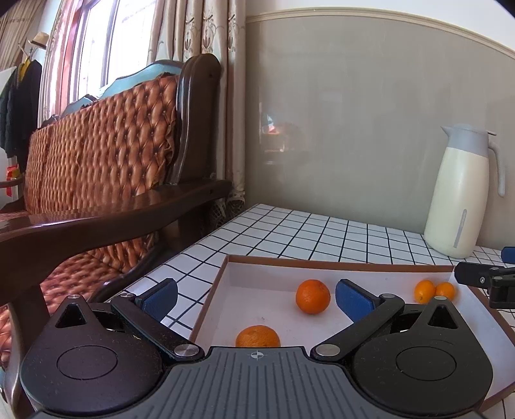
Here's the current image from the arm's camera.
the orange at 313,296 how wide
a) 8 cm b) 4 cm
b
